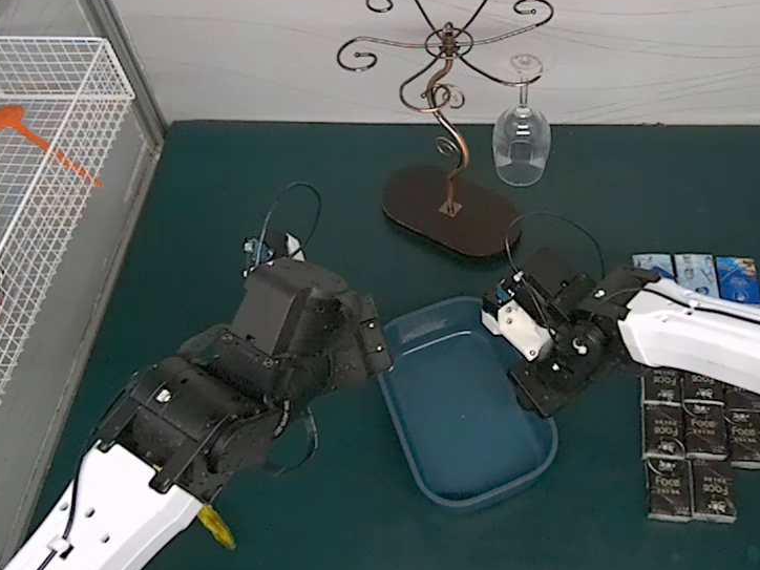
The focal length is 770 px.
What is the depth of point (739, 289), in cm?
101.3
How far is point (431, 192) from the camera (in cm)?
108.7
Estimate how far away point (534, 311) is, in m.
0.750
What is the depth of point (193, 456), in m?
0.455
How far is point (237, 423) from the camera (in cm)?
48.3
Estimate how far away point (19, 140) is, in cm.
78.7
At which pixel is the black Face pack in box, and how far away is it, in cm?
(669, 489), 85.3 cm
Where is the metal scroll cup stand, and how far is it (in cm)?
(428, 206), 110.6 cm
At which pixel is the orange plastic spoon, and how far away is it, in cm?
(11, 117), 79.6 cm
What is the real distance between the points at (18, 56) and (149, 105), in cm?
41.8
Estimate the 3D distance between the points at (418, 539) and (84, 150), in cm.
52.9
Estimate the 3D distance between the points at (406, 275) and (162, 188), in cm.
41.5
